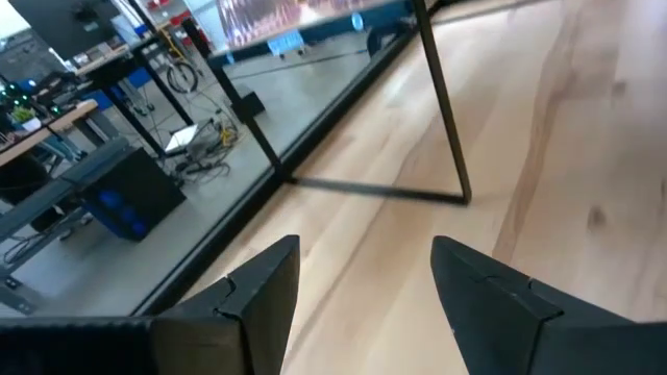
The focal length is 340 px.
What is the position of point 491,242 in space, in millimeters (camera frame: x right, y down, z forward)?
(98, 33, 213)

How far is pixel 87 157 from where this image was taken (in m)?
2.193

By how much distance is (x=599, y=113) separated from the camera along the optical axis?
0.257 meters

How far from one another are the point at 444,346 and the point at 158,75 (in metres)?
3.532

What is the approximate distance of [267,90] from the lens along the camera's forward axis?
11.985 feet

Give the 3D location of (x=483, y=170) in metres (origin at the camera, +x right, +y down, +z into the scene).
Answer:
(0.114, -0.016, 0.263)

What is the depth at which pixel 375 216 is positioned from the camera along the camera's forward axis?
0.275 m

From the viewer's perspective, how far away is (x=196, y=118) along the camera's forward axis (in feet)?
11.467

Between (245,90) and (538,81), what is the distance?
3228 millimetres

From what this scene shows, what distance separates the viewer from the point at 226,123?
125.74 inches

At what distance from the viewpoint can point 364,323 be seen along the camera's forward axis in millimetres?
207

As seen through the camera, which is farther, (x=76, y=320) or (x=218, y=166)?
(x=218, y=166)

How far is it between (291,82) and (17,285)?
9.190 feet

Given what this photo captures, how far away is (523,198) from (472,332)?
0.177 metres

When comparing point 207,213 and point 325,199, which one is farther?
point 207,213

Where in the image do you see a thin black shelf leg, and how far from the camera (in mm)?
(443, 104), 196 mm

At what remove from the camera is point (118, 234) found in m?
2.257

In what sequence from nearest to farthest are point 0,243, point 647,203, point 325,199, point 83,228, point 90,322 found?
point 90,322 → point 647,203 → point 325,199 → point 0,243 → point 83,228
